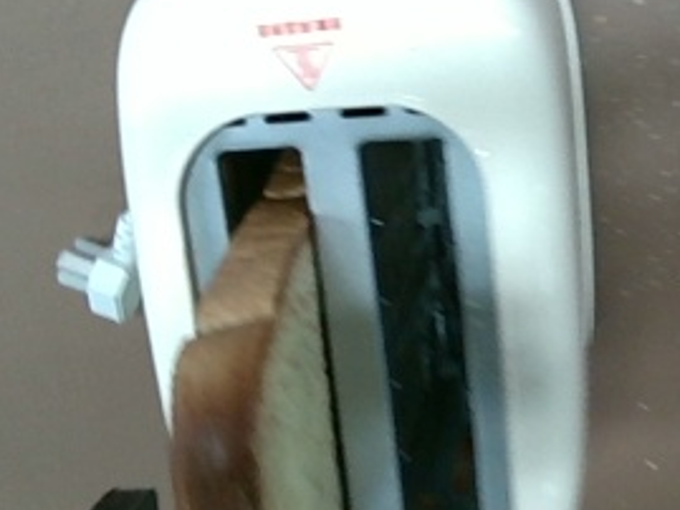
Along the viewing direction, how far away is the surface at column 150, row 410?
51.2 centimetres
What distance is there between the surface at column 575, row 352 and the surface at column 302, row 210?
9.2 centimetres
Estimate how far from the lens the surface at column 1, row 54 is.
46.7 centimetres
